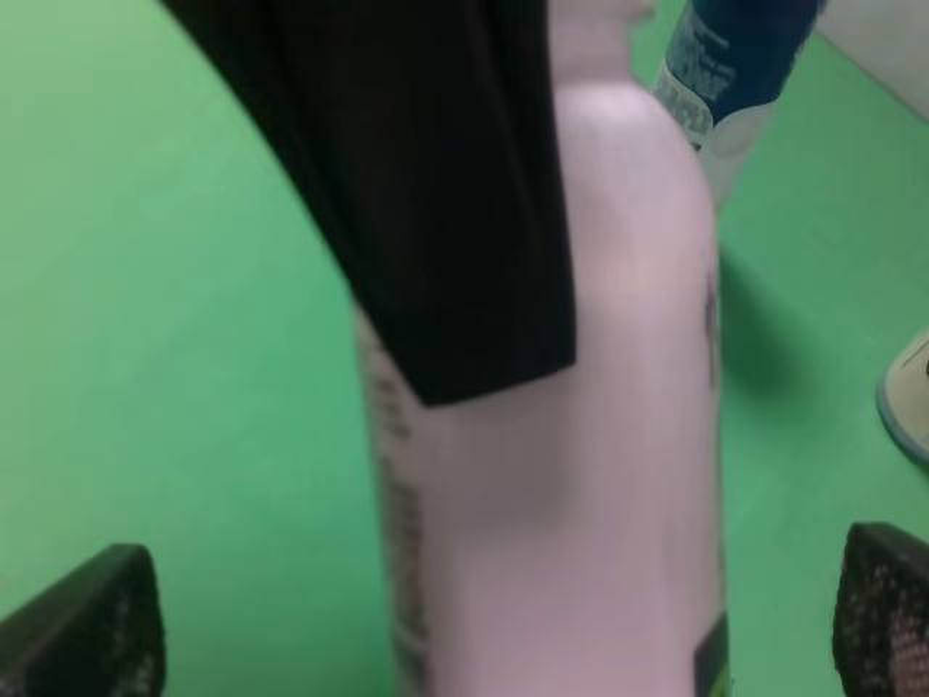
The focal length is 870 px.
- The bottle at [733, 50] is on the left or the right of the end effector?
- right
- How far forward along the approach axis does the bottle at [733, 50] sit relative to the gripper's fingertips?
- 208 millimetres
